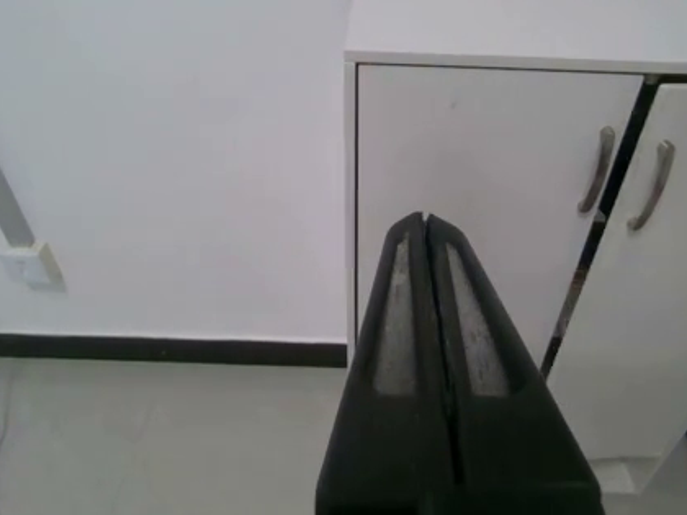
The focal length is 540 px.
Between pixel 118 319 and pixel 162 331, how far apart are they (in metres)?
0.08

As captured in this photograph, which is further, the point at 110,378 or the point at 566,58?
the point at 110,378

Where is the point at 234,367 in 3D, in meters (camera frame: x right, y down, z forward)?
(-0.208, 0.211, 1.056)

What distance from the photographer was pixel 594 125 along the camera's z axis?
431 millimetres

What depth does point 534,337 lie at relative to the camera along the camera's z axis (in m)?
0.61

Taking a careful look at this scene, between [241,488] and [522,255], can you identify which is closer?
[522,255]

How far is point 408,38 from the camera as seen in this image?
0.42m

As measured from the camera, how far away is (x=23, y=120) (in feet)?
2.47

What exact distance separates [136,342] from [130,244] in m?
0.23

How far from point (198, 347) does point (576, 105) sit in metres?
0.82

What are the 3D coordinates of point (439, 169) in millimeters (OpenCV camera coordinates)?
(83, -76, 462)

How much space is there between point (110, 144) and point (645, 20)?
2.199ft

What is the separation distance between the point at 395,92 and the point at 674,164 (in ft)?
0.84

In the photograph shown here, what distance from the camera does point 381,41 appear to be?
0.41 metres

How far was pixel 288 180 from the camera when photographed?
2.587 feet

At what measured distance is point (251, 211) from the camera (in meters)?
0.83

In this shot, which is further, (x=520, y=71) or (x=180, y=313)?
(x=180, y=313)

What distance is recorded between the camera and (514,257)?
52.8 cm

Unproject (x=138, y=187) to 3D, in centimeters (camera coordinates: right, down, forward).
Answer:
(-30.0, -10.3, 81.2)

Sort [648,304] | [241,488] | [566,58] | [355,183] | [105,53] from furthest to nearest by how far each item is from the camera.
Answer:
[241,488] → [105,53] → [648,304] → [355,183] → [566,58]

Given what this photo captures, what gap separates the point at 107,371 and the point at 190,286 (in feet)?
0.90

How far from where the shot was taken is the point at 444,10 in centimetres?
47.8

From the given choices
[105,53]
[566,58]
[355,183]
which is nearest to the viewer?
[566,58]
